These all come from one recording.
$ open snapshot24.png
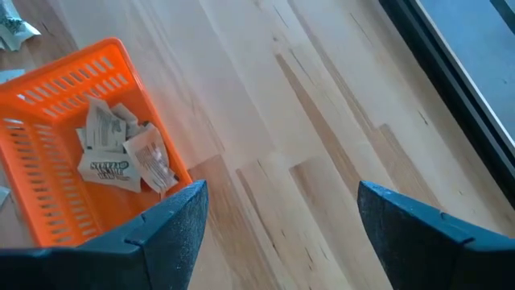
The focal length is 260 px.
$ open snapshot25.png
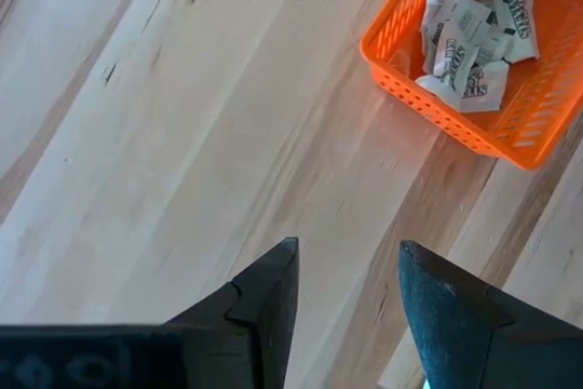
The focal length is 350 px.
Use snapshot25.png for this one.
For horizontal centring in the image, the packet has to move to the left.
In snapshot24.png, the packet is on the left.
